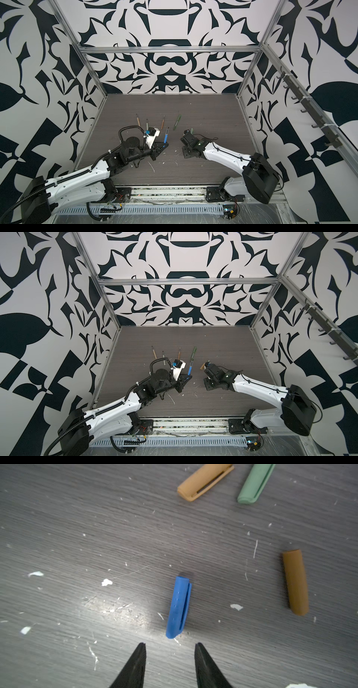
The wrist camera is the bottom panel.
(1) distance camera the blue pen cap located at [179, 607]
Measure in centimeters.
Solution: Roughly 12.0 centimeters.
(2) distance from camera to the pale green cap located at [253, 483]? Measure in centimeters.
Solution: That's 10.9 centimeters.
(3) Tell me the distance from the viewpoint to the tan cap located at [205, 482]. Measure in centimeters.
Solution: Its depth is about 11.1 centimeters.
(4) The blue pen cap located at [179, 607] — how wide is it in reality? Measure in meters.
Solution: About 0.018 meters.
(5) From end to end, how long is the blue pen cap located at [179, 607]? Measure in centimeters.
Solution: 5.7 centimeters end to end.
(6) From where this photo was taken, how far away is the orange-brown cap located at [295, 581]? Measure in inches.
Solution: It's about 4.6 inches away.
